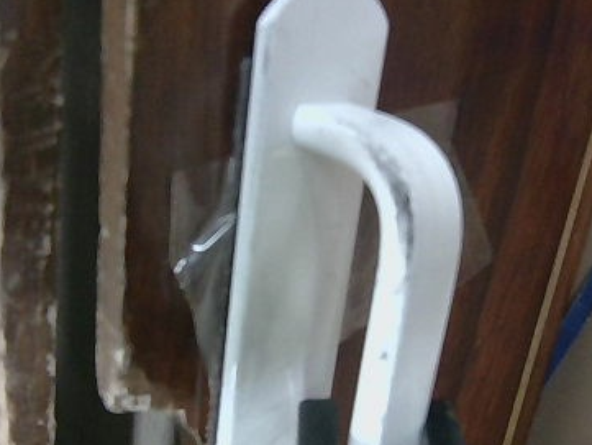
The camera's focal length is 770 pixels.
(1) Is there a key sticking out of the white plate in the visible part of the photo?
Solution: No, no key can be seen in the white plate.
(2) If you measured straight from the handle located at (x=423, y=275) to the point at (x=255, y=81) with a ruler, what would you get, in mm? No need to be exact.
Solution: 40
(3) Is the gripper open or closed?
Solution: It looks open, with its two dark fingertips apart on either side of the lower part of the handle.
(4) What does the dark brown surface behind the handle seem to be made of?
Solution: It seems to be made of wood, or something with a wood-grain finish.
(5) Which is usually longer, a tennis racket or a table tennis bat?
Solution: A tennis racket
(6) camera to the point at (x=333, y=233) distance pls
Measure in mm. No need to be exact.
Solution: 140
